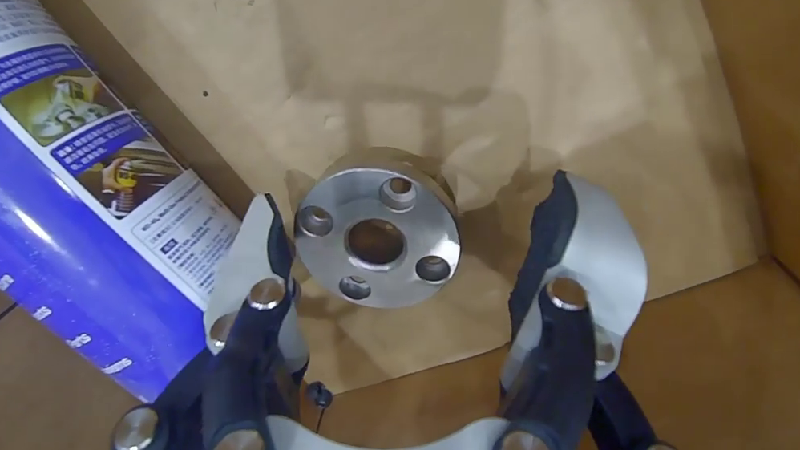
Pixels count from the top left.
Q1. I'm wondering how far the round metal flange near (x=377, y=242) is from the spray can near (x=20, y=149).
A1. 9.6 cm

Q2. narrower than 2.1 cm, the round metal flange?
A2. no

